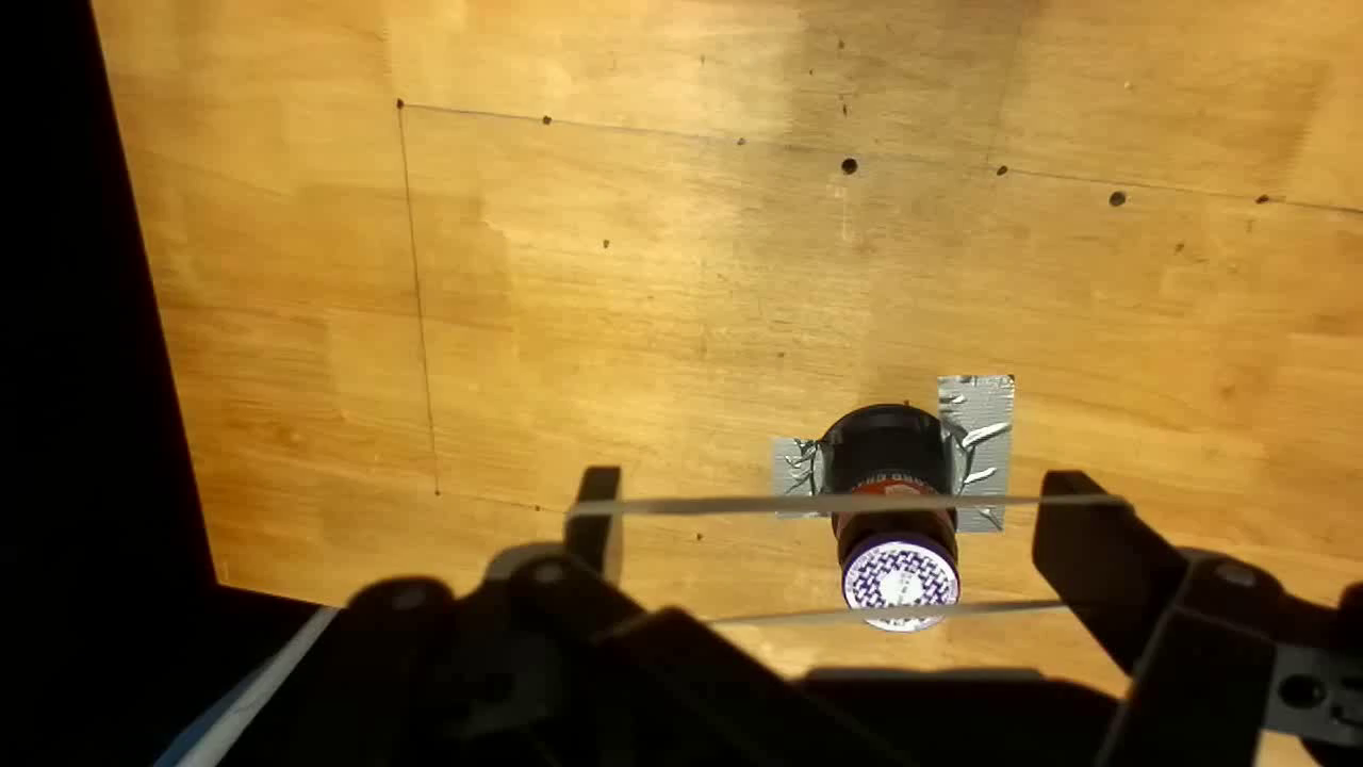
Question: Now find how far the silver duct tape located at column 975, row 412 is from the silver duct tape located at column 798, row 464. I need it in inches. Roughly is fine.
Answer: I get 5 inches.

